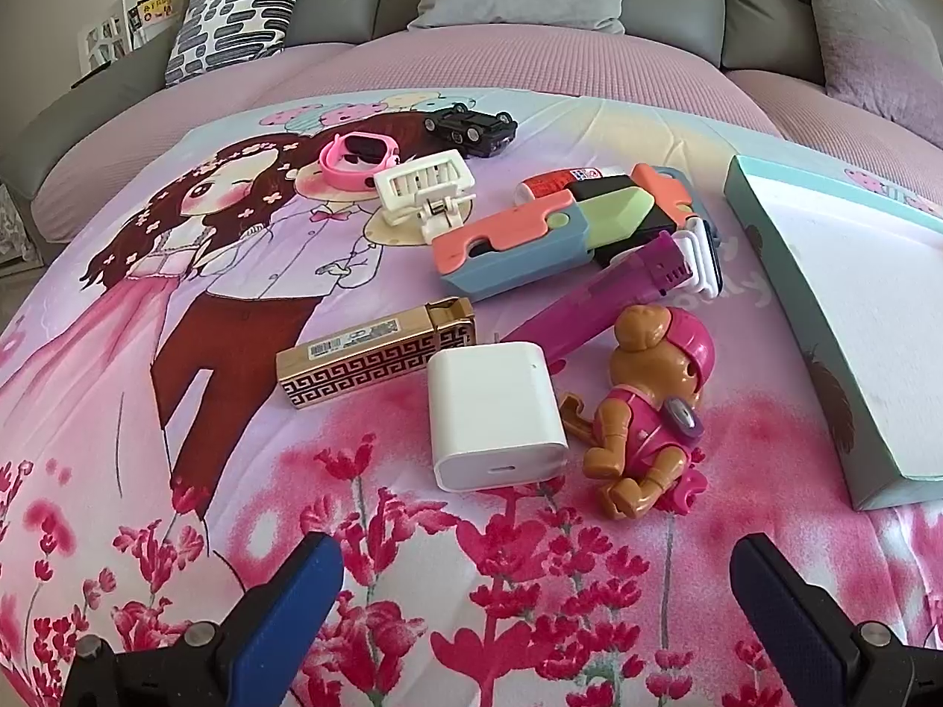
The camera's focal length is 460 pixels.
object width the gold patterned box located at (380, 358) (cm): 2.3
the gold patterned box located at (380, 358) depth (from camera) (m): 0.164
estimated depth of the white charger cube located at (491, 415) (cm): 13.8
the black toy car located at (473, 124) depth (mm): 265
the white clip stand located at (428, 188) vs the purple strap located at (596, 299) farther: white clip stand
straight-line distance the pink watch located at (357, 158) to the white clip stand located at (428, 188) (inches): 4.6
